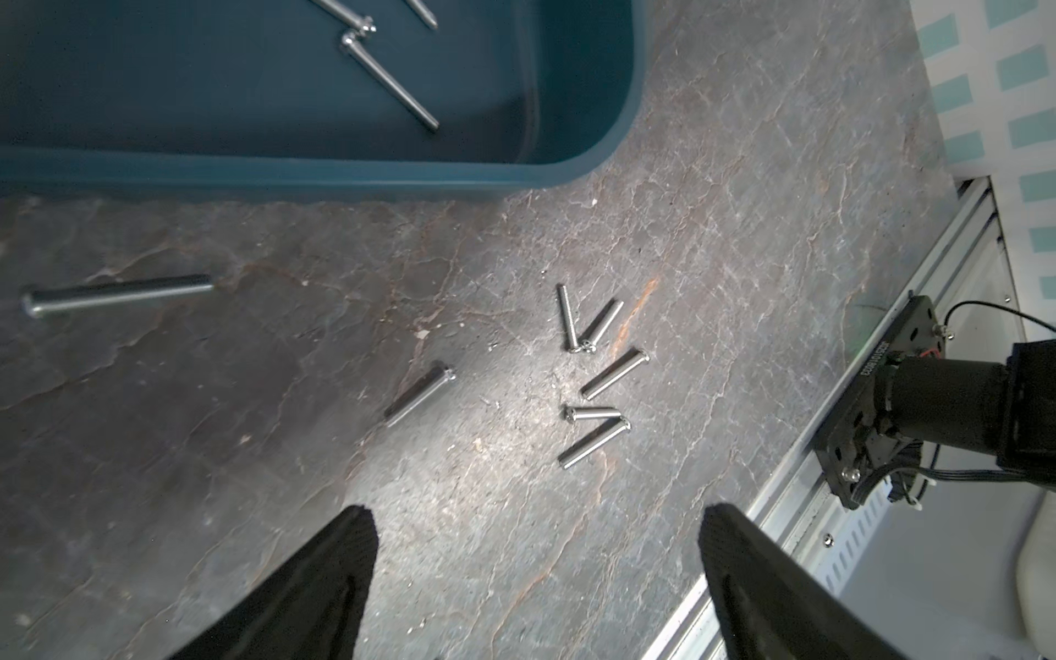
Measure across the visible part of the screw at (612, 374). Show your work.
Actual span ≈ 4.2 cm
Edge pixels: (583, 394), (646, 352)
Apparent span = √((646 - 583)² + (394 - 352)²) = 76 px
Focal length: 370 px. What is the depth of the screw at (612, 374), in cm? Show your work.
Distance from the camera = focal length × actual span / apparent span = 370 × 4.2 / 76 = 20.4 cm
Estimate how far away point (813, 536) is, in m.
0.272
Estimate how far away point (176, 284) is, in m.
0.123
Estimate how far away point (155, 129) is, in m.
0.119
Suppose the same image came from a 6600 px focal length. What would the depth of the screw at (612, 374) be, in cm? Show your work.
Distance from the camera = focal length × actual span / apparent span = 6600 × 4.2 / 76 = 364.7 cm
